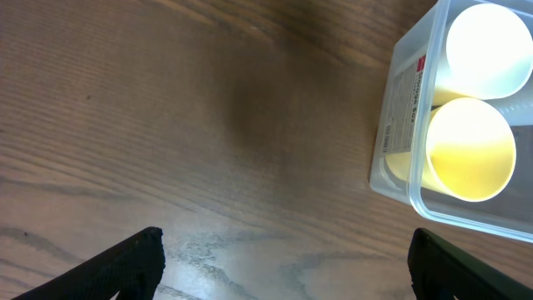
**I need to line up with the container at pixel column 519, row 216. How far sideways in millimeters? Number only. Use signs: + is right.**
+260

**Which direction along each gripper axis, and how far, to get the fingertips on the white cup at pixel column 486, row 61 in millimeters? Number only. Positive means right and down and forward.**
(+160, -31, +157)

**lateral delta fingertips to the yellow cup at pixel column 470, row 159
(in millimeters) Number only. Count right as positive.**
+160

**how far ahead along the gripper direction is the container
(in millimeters) Number only.**
173

**Is the gripper going to be short of the yellow cup at pixel column 470, row 159 even after moving 59 mm in the direction it points? Write 1 for yes and 0 for no.**
1

